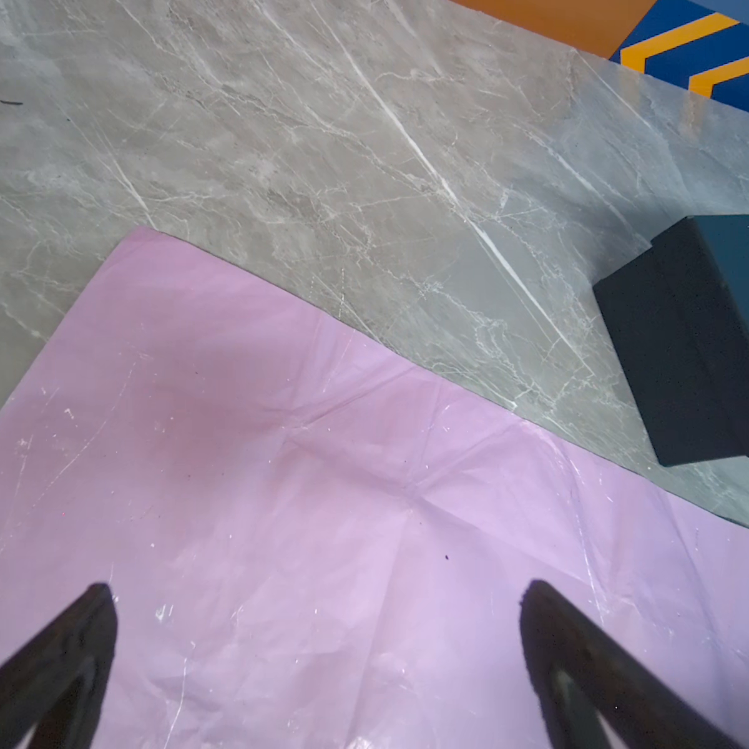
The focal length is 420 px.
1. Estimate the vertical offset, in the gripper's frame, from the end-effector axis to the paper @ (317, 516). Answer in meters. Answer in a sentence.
The gripper should go 0.077 meters down.
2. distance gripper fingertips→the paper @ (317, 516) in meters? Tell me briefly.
Looks like 0.129 meters.
